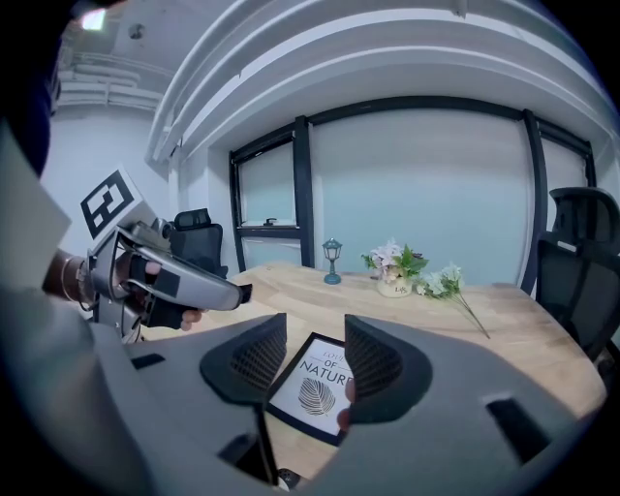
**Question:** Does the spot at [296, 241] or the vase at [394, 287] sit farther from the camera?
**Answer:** the spot at [296, 241]

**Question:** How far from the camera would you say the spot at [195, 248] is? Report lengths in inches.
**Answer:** 42 inches

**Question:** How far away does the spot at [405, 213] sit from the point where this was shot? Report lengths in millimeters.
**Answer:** 802 millimeters

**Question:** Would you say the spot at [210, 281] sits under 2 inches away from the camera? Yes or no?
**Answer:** no

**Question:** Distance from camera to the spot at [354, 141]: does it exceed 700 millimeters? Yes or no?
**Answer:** yes

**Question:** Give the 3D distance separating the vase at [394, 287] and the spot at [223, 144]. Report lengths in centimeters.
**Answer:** 175 centimeters

